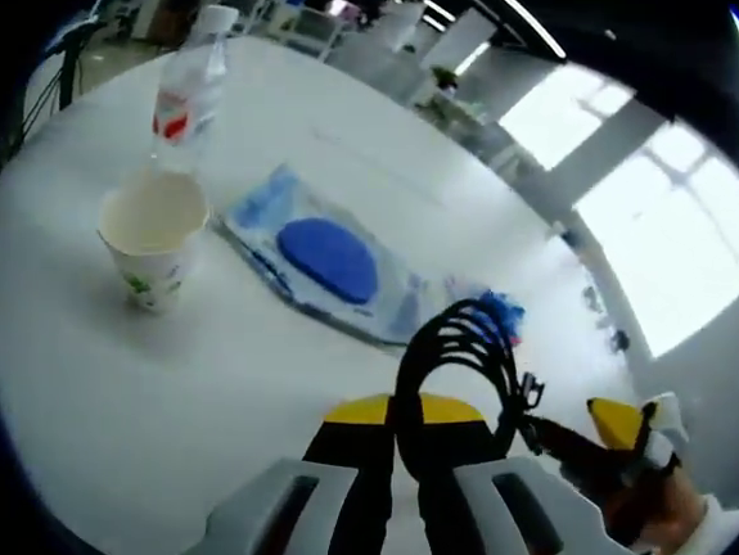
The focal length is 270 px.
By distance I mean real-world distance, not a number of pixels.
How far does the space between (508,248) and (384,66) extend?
104.7 cm

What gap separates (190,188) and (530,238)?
0.923 meters

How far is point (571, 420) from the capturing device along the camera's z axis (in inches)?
14.37

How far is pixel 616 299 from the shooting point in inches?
62.29

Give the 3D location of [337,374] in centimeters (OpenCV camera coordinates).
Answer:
(-2.7, 7.9, 21.4)

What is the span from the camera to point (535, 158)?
9.079ft

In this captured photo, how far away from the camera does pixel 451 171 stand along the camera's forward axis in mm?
679

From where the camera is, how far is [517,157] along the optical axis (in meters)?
2.413

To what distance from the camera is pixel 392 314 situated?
10.54 inches

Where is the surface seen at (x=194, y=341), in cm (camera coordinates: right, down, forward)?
(-12.8, 4.5, 16.5)

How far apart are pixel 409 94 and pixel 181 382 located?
4.515 feet

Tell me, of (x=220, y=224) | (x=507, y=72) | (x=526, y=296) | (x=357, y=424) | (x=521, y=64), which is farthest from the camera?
(x=507, y=72)

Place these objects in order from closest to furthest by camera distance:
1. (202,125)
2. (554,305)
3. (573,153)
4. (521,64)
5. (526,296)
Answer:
(202,125) → (526,296) → (554,305) → (573,153) → (521,64)

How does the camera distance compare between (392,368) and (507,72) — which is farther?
(507,72)

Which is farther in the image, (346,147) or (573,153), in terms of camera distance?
(573,153)

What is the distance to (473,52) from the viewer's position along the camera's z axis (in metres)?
3.728

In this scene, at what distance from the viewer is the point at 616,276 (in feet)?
5.337

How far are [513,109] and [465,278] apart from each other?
14.700ft

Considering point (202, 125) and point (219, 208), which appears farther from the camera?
point (219, 208)

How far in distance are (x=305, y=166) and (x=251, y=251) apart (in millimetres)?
176

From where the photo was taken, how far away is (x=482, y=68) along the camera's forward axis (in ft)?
13.284

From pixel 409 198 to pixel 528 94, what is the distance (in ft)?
14.694

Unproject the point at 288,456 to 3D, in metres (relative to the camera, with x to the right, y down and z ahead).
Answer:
(-0.060, 0.124, 0.155)
